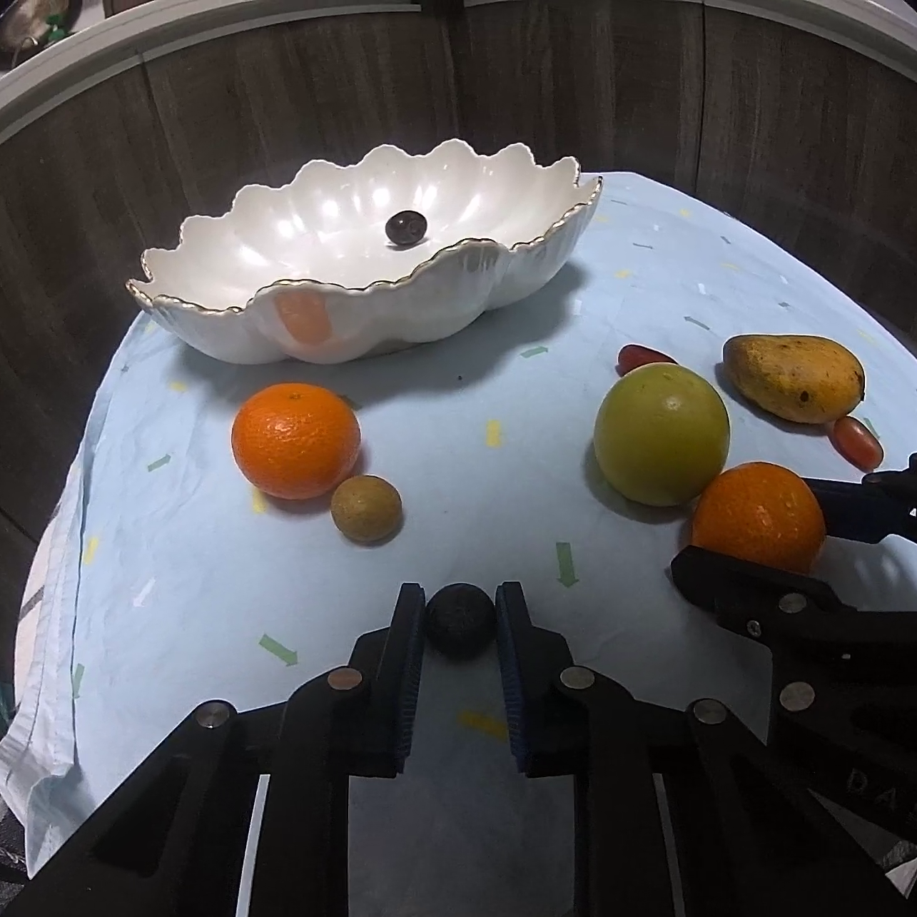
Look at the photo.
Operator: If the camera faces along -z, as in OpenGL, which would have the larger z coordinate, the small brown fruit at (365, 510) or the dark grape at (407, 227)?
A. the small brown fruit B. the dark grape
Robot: A. the small brown fruit
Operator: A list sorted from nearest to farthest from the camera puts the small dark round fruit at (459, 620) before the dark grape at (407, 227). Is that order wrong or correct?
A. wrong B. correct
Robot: B. correct
